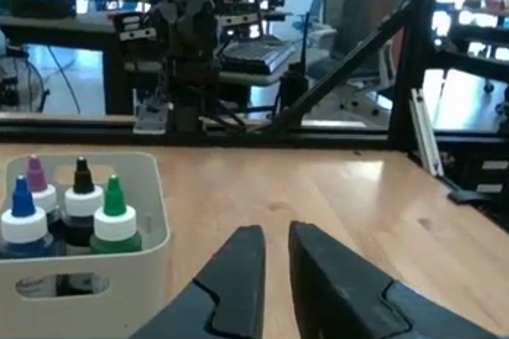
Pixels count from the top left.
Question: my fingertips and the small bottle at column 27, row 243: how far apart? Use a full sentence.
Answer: From the end effector fingertips to the small bottle at column 27, row 243 it is 235 mm.

